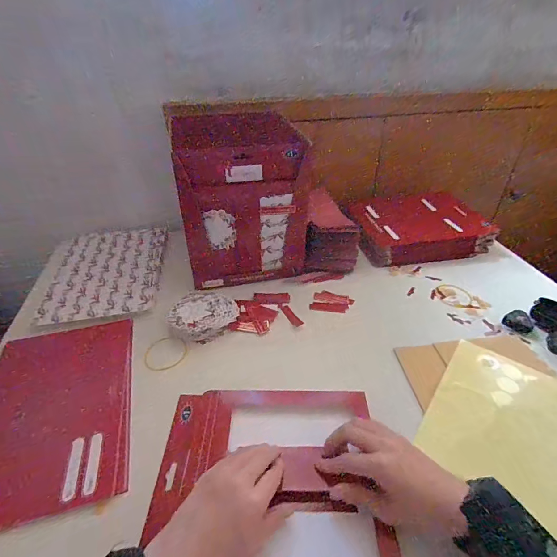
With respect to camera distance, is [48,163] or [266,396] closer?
[266,396]

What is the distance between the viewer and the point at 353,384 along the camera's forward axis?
441 mm

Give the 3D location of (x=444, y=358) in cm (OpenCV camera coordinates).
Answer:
(23.6, 11.3, 47.6)

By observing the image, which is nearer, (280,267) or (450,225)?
(280,267)

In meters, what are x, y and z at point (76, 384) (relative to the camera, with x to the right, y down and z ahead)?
(-0.252, 0.132, 0.418)

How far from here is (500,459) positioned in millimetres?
358

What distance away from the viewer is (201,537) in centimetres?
27.7

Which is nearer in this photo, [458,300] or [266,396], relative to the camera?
[266,396]

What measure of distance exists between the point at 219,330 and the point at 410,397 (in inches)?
11.15

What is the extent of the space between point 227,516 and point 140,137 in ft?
2.417

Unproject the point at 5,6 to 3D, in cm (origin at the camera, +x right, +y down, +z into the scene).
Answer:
(-44.3, -44.2, 54.5)

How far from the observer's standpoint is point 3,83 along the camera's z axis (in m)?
0.585

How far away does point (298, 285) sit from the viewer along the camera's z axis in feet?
2.047

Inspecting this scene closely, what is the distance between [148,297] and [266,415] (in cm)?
29.1

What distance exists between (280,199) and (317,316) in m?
0.198

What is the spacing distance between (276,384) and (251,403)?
42 mm

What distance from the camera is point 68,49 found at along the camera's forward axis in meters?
0.617

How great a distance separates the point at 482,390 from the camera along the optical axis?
433 millimetres

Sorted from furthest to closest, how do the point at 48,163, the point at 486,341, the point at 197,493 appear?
the point at 48,163 → the point at 486,341 → the point at 197,493

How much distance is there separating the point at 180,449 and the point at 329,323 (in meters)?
0.276

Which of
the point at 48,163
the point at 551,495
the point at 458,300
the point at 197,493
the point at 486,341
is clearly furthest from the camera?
the point at 48,163

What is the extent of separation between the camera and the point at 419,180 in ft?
2.510

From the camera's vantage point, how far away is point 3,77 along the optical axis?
1.906ft
